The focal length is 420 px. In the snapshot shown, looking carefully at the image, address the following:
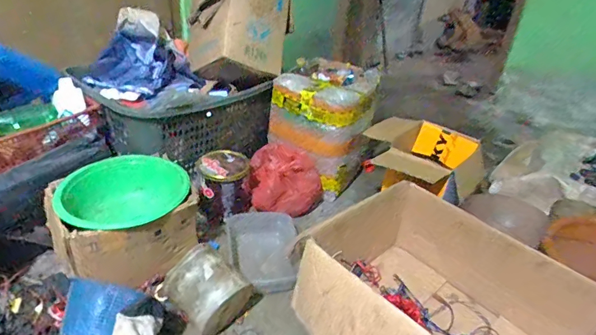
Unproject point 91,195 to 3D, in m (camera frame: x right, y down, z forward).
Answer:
(-0.447, 0.061, 0.898)

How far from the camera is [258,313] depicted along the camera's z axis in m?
0.881

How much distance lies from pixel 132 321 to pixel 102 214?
0.878 feet

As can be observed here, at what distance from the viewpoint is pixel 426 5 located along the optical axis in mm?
2372

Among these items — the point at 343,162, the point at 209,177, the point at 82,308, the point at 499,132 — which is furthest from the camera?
the point at 499,132

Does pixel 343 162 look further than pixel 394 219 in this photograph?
Yes

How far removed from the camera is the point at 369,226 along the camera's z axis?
1.056 meters

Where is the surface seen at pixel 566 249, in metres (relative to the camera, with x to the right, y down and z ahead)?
(0.704, 0.216, 1.092)

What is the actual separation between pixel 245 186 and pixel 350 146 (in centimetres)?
33.1

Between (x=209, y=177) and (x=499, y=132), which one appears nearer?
(x=209, y=177)

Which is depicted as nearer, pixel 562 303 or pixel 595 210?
pixel 562 303

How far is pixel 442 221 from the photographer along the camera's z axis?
967mm

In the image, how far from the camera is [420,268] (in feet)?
3.405

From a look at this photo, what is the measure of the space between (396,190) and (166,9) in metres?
0.968

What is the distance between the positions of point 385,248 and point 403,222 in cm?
9.2

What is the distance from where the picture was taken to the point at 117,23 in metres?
1.257

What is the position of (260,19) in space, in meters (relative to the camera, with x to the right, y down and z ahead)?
(-0.107, -0.420, 1.180)

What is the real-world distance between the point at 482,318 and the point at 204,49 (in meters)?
1.032

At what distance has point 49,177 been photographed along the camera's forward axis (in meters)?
0.996

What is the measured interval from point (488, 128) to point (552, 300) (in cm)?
132.1

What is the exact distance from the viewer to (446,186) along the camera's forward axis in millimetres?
1079

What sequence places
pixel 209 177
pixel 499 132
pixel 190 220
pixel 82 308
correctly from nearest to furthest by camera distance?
pixel 82 308
pixel 190 220
pixel 209 177
pixel 499 132

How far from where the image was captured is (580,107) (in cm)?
155.2
